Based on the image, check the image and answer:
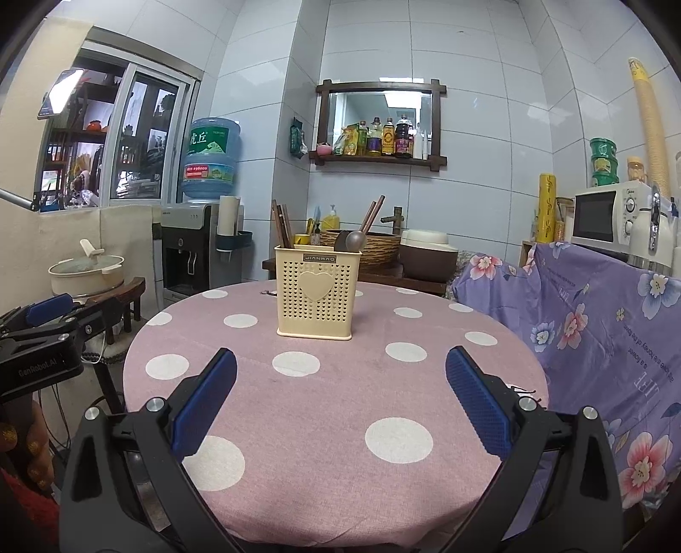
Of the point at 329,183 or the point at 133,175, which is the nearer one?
the point at 133,175

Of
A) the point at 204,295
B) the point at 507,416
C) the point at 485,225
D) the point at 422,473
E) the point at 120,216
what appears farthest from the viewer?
the point at 485,225

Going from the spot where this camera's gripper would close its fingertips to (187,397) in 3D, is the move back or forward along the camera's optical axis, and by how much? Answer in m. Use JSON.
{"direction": "back", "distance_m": 0.061}

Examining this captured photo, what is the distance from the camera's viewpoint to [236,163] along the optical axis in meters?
1.121

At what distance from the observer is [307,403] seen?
28.0 centimetres

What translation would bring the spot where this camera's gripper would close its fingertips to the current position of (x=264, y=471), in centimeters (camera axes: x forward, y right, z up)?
(4.5, -6.8, -13.6)

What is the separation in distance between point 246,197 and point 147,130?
691 millimetres

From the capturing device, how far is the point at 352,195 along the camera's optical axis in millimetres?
1450

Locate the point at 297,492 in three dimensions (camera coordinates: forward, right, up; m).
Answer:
(0.157, -0.035, -0.179)

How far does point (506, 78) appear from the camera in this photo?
101.5 centimetres

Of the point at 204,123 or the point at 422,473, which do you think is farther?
the point at 204,123

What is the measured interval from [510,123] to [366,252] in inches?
46.47

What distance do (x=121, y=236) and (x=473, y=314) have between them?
1.349 metres

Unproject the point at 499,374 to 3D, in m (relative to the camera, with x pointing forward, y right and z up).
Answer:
(0.338, 0.252, -0.159)

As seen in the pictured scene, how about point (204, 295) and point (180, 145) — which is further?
point (180, 145)

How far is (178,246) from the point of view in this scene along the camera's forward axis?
1.016m

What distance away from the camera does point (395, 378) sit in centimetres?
34.1

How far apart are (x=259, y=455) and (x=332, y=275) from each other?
0.294 metres

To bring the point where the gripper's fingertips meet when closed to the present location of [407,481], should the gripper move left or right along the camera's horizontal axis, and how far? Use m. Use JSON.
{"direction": "right", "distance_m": 0.058}

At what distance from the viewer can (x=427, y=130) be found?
4.141ft

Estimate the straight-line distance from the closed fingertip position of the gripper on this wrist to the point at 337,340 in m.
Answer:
0.332

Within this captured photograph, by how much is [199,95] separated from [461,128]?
1.491 meters

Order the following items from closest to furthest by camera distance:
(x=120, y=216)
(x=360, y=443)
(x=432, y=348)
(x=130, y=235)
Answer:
1. (x=360, y=443)
2. (x=432, y=348)
3. (x=120, y=216)
4. (x=130, y=235)

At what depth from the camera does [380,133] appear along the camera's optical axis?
126.6 centimetres

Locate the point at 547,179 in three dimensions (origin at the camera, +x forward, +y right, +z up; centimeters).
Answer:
(93.0, 101.8, 46.8)

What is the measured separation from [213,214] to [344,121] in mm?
952

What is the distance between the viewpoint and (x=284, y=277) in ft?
1.398
